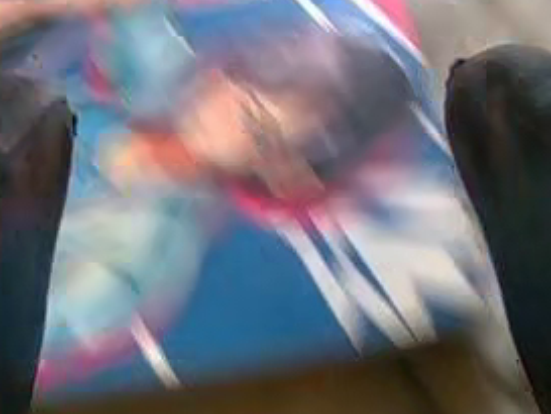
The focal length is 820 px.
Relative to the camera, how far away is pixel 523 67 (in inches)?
3.38

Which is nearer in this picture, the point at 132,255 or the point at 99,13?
the point at 132,255

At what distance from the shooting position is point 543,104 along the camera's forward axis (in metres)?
0.077

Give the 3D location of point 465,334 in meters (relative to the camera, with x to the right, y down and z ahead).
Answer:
(0.036, 0.024, 0.154)

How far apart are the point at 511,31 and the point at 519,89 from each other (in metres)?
0.110

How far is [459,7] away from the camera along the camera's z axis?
18.9 cm

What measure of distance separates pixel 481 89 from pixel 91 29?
0.135 meters

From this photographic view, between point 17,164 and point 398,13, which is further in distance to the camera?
point 398,13

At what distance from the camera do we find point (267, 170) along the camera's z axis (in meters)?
0.173

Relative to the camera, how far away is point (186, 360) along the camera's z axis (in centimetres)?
15.6

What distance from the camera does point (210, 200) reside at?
0.172 m

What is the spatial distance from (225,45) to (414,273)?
75 millimetres

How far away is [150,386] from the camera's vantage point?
0.511ft

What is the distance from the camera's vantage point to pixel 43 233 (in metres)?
0.086

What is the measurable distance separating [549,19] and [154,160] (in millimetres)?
97

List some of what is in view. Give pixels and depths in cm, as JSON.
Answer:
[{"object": "cover", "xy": [223, 144], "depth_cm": 17.9}]

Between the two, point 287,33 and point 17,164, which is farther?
point 287,33

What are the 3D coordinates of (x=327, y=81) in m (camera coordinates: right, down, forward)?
(0.012, -0.029, 0.183)
